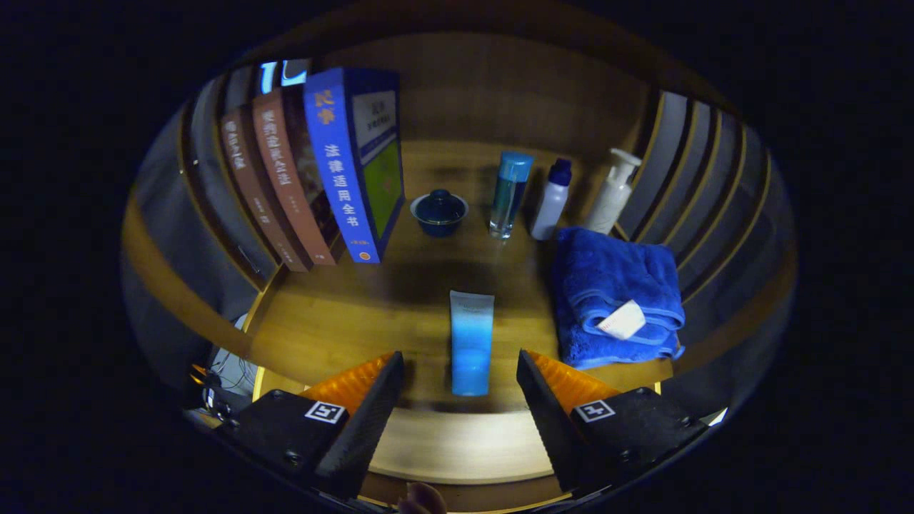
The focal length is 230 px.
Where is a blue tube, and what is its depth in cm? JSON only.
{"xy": [471, 343], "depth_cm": 19.6}
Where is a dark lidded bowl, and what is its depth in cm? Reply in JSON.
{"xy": [439, 212], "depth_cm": 28.3}
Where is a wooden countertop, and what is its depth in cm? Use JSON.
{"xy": [335, 321], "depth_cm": 22.0}
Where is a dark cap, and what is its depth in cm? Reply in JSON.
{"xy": [560, 173], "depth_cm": 25.1}
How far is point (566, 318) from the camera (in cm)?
21.2
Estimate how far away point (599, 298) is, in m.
0.176
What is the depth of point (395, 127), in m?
0.247
